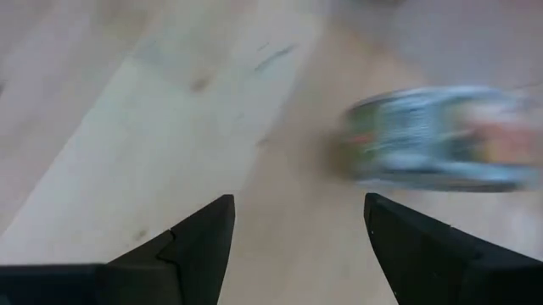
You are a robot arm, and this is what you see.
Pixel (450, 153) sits 13.1 cm from the camera.
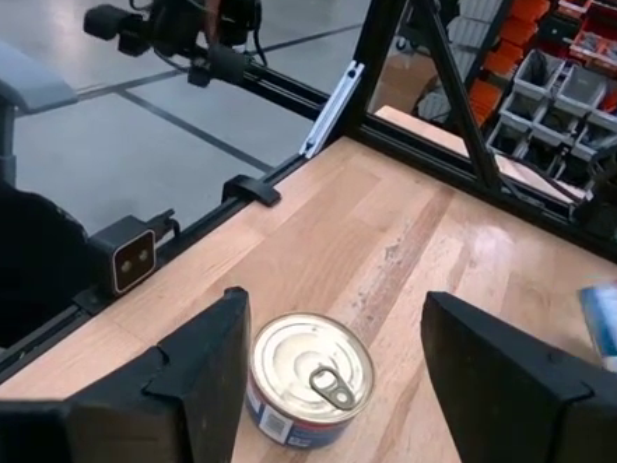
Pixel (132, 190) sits 177.9 cm from the camera.
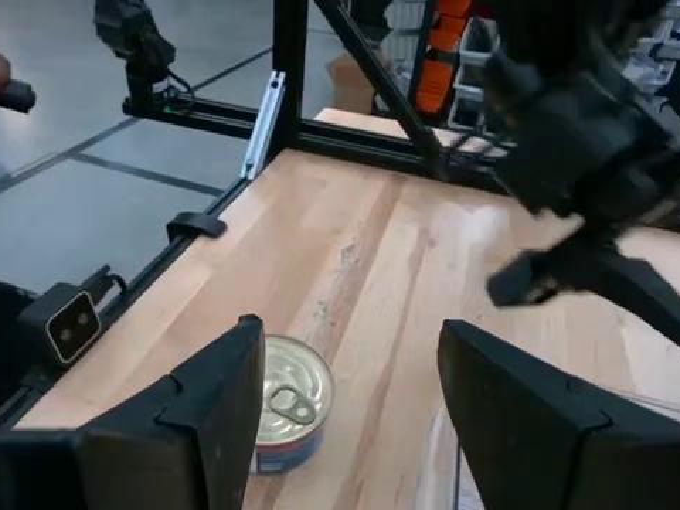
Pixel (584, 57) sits 19.9 cm from the camera.
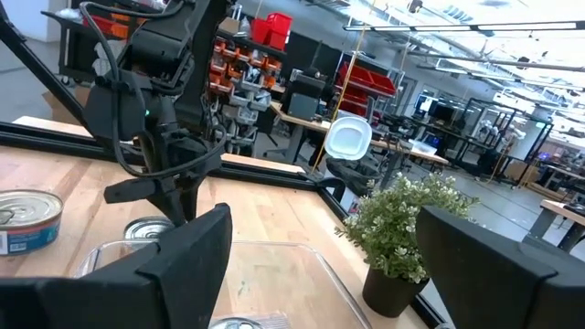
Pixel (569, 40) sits 445.6 cm from the camera.
